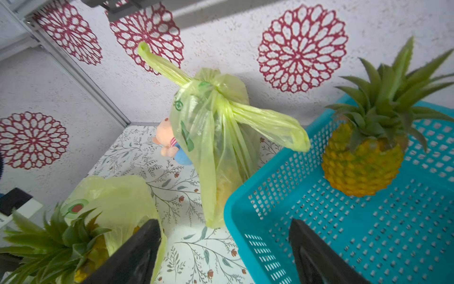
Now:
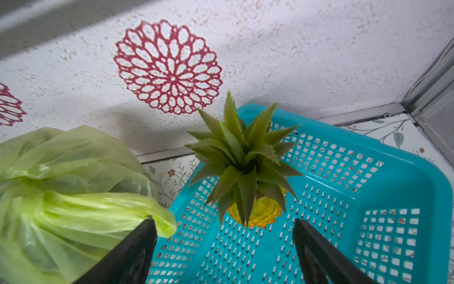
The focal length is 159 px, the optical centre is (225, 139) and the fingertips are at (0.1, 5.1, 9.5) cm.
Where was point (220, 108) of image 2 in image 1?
[324, 92]
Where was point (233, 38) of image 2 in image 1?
[372, 24]
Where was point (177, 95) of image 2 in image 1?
[292, 72]
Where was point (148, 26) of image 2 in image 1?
[304, 9]
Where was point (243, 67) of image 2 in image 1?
[368, 53]
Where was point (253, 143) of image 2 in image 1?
[406, 88]
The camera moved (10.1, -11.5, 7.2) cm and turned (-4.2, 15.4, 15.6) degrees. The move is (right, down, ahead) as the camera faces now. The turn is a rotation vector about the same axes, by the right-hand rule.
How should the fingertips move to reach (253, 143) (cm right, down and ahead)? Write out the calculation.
Match in image 1: (406, 88)
Lens distortion: small
Corrected for the turn = (406, 88) rotated by (4.2, -15.4, -15.6) degrees = (317, 53)
Shift in y = 53 − 143 = -90 px
Pixels from centre = 53 − 139 = -86 px
Depth = (focal length × move down − pixels from centre × move ahead) / shift = (159 × (-11.5) − (-86) × 7.2) / (-90) = (-1828.5 − (-619.2)) / (-90) = -1209.3 / (-90) = 13.4 cm
Right of the camera = (x − centre x) × depth / focal length = (253 − 225) × 13.4 / 159 = 2.4 cm
Down from the camera = (y − centre y) × depth / focal length = (143 − 139) × 13.4 / 159 = 0.3 cm
Offset = (right, down, depth) − fingertips = (2.4, 0.3, 13.4) − (0.1, 5.1, 9.5) = (2.3, -4.8, 3.9) cm
Between the fingers? no
